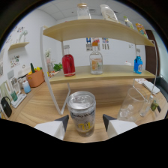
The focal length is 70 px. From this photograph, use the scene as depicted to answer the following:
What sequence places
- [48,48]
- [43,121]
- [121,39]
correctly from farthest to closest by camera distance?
1. [48,48]
2. [121,39]
3. [43,121]

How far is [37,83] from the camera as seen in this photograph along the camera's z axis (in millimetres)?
538

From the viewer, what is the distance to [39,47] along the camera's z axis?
2.969 feet

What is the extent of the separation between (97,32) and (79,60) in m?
1.790

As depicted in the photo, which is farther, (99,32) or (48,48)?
(48,48)

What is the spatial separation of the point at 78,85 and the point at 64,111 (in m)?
0.254

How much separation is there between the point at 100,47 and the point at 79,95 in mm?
1985

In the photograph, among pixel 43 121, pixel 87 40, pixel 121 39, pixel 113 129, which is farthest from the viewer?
pixel 87 40

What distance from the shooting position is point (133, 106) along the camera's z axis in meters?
0.108

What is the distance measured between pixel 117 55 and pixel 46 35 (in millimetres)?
2157

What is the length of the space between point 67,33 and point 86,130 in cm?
31.7

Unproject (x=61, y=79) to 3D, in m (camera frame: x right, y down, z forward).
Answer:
(-0.069, -0.016, 0.189)

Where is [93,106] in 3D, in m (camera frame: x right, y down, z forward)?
(0.016, 0.039, 0.109)

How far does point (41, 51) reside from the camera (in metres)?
0.137

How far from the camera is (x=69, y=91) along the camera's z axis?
16.33 inches

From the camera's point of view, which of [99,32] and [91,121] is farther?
[99,32]

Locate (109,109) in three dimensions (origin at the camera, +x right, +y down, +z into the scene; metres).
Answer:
(0.112, 0.110, 0.254)

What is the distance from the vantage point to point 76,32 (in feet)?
0.622

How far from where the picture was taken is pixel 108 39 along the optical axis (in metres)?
1.547

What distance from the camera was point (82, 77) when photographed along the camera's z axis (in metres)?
0.179

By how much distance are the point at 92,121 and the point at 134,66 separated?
23.8 cm

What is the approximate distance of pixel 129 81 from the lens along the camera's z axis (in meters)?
0.486

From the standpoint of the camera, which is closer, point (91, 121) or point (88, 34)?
point (91, 121)
